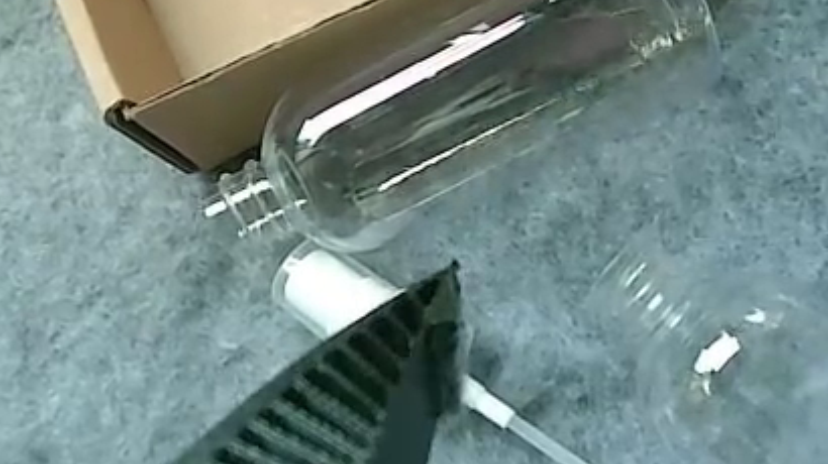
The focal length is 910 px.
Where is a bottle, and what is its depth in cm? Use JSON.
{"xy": [366, 148], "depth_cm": 18.7}
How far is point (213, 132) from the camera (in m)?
0.203
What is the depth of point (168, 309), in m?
0.212
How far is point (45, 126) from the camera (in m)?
0.231
